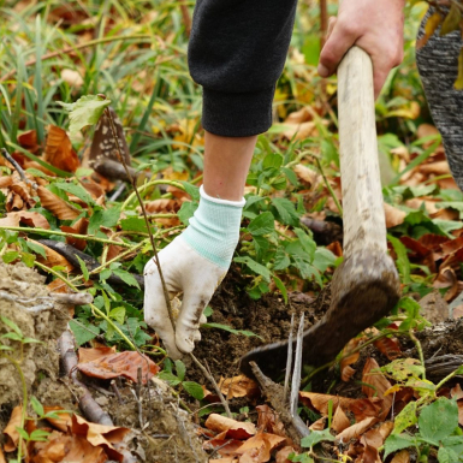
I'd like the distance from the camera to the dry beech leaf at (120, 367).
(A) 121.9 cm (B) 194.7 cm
(A) 121.9 cm
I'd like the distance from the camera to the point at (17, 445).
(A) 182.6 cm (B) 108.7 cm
(B) 108.7 cm
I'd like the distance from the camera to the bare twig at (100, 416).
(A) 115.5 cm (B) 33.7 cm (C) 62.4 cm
(A) 115.5 cm
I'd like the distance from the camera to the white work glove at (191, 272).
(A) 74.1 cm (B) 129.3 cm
(B) 129.3 cm
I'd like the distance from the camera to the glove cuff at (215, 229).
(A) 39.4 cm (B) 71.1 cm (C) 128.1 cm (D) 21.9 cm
(C) 128.1 cm
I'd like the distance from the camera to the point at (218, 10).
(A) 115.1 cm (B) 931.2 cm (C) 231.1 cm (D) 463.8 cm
(A) 115.1 cm
